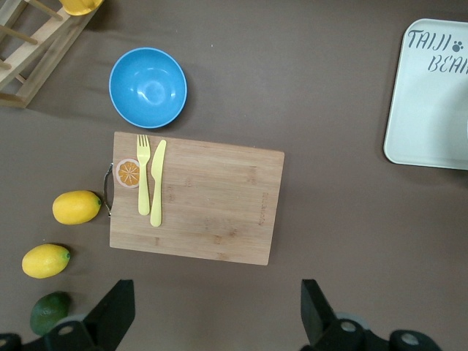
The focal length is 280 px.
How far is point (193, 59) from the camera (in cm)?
53.4
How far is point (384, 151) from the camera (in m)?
0.56
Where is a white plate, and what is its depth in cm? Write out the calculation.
Location: (428, 120)
Opposite edges: (425, 165), (437, 19)
Apparent span = sqrt((437 - 425)^2 + (165 - 19)^2) = 146 px
True span: about 27.4 cm
Distance = focal length * true span / apparent span = 280 * 27.4 / 146 = 52.5 cm
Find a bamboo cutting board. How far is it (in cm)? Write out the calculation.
Location: (221, 186)
Opposite edges: (114, 189), (275, 208)
Apparent span = sqrt((275 - 114)^2 + (208 - 189)^2) = 162 px
True span: about 32.4 cm
Distance = focal length * true span / apparent span = 280 * 32.4 / 162 = 56.0 cm
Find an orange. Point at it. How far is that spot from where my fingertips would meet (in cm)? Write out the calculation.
Where the fingertips would meet: pixel (218, 285), depth: about 16.4 cm
Orange: pixel (127, 168), depth: about 55.2 cm
Forward = object depth - fingertip depth = 55.2 - 16.4 = 38.8 cm
Right of the fingertips: about -20.2 cm
Down from the fingertips: about -8.2 cm
Total distance = sqrt(forward^2 + right^2 + down^2) = sqrt(38.8^2 + (-20.2)^2 + (-8.2)^2) = 44.5 cm
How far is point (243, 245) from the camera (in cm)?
58.3
